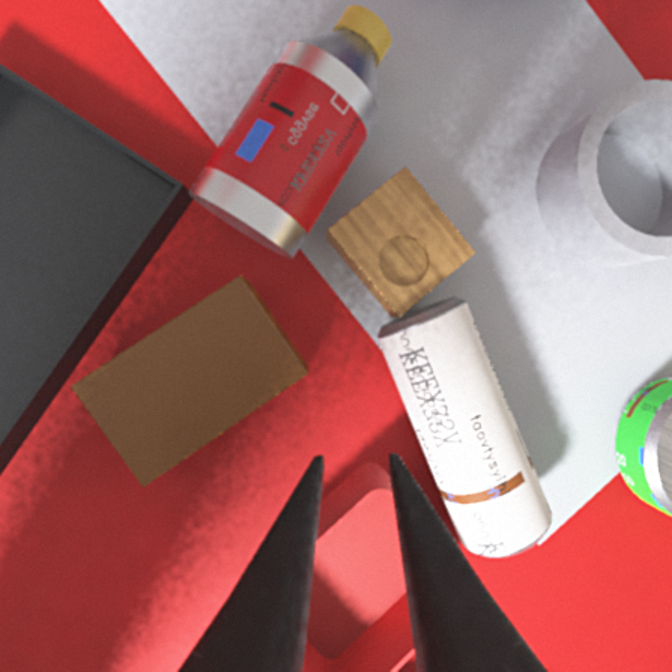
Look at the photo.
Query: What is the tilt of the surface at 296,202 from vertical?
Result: 47°
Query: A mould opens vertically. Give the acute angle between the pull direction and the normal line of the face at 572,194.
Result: 90°
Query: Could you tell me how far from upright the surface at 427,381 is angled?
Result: 58°
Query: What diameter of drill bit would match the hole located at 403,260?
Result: 1.1 in
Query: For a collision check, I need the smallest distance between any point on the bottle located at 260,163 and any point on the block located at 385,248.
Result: 0.3 in
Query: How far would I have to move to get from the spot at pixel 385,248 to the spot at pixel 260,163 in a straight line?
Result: 3.2 in
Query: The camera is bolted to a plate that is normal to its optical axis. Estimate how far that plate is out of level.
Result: 3°
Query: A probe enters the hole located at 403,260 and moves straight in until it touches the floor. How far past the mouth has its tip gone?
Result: 0.2 in
